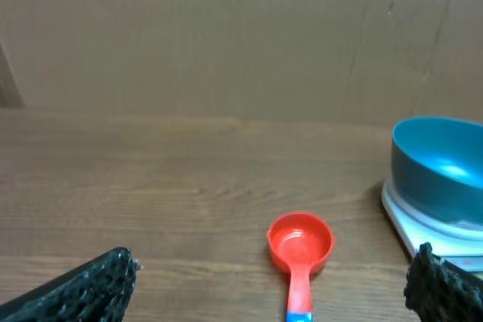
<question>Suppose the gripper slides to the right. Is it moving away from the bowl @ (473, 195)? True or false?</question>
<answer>False</answer>
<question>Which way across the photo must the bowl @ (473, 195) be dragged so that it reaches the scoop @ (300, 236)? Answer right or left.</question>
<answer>left</answer>
